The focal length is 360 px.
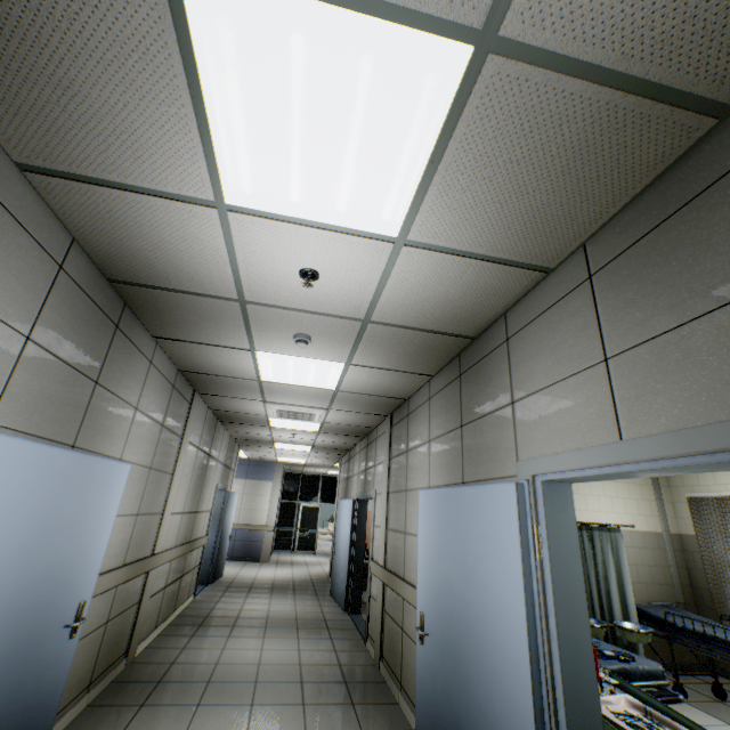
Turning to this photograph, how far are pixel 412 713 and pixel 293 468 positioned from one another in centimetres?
1231

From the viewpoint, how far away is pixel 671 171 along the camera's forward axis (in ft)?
5.21

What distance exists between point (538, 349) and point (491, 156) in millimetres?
1233

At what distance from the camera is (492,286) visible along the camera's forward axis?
247 centimetres

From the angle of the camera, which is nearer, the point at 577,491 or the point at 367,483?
the point at 577,491

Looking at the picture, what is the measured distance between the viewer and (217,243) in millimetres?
2258

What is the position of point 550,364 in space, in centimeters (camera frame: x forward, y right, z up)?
(220, 112, 0)

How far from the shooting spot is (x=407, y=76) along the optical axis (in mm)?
1324

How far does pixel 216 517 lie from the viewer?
882 cm

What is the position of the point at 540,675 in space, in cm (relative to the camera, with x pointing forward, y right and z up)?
(188, 90, -160)

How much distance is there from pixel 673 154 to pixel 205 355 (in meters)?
4.01

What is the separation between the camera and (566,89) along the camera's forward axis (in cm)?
133

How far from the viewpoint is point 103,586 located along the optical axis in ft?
10.8

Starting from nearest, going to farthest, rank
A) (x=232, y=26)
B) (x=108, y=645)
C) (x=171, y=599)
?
(x=232, y=26)
(x=108, y=645)
(x=171, y=599)

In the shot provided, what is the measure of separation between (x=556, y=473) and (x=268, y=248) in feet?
7.01

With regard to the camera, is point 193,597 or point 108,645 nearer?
point 108,645

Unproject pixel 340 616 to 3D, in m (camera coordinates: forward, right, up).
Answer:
(6.73, -0.45, -4.64)

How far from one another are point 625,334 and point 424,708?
3.03 metres

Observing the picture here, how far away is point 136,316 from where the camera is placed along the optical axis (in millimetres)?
3289

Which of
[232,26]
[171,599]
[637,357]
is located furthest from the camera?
[171,599]

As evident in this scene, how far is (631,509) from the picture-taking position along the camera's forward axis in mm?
6082

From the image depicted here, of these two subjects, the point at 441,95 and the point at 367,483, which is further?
the point at 367,483

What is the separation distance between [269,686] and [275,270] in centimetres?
439
